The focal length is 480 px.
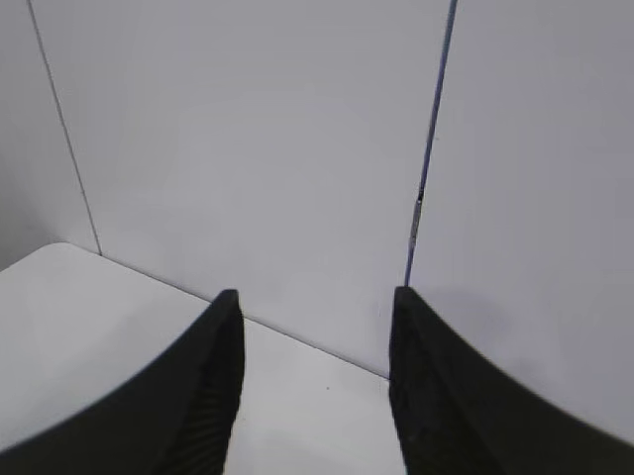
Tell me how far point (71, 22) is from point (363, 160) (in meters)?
0.31

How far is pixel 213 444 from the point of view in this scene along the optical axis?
8.6 centimetres

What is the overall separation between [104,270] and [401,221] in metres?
0.42

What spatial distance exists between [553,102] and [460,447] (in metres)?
0.27

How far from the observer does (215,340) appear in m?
0.09

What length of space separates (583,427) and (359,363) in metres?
0.45

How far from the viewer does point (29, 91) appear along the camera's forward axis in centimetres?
54.4

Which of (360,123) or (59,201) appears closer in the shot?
(360,123)

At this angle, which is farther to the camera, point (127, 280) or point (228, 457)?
point (127, 280)

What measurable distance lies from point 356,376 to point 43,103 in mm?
450

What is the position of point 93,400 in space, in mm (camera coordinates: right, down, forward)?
(-216, 173, 470)

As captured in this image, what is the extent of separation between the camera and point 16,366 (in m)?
0.50

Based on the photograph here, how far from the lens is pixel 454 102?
0.32 metres

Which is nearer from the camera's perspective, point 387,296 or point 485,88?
point 485,88

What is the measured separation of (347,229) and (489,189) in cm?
12.8

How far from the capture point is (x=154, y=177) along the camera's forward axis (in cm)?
51.4

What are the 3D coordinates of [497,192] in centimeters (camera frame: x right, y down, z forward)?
(12.3, -1.9, 33.5)

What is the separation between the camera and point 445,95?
12.57 inches

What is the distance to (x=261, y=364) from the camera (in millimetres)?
503

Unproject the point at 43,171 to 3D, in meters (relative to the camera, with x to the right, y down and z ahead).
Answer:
(-0.348, -0.061, 0.618)

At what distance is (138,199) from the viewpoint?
54.9 centimetres

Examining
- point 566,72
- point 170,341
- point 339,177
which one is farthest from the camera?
point 170,341

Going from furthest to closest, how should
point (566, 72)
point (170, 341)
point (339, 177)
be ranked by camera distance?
point (170, 341) → point (339, 177) → point (566, 72)
